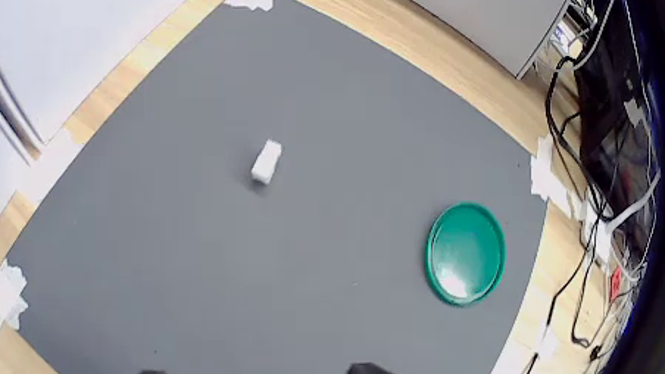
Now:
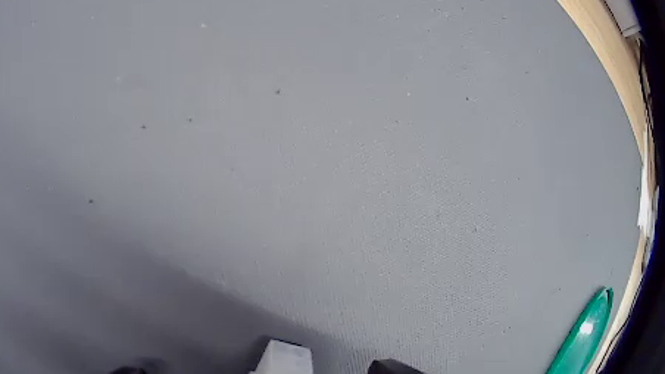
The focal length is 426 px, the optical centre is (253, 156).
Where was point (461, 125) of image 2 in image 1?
[337, 107]
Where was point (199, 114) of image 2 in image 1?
[253, 94]
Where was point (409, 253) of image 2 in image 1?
[316, 139]
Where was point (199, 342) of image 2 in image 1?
[245, 155]
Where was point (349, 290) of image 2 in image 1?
[294, 145]
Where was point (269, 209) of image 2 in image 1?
[271, 119]
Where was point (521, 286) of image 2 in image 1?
[374, 166]
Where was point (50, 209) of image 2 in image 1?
[201, 113]
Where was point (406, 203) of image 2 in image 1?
[314, 125]
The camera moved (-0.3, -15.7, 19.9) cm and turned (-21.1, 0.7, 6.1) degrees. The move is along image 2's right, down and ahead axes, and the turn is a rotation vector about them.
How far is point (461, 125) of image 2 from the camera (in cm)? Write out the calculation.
In image 1: (337, 107)
Lens distortion: too large to triangulate
Depth ≈ 9.9 cm
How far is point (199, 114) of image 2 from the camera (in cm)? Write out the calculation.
In image 1: (253, 94)
Lens distortion: small
Corrected for the turn = (253, 94) rotated by (21.1, -0.7, -6.1) degrees = (231, -83)
Disparity in y = -83 − 114 = -197 px
Pixels from centre = -83 − 156 = -239 px
Depth = (focal length × move down − pixels from centre × move ahead) ÷ disparity = (426 × (-15.7) − (-239) × 19.9) ÷ (-197) = (-6688.2 − (-4756.1)) ÷ (-197) = -1932.1 ÷ (-197) = 9.8 cm
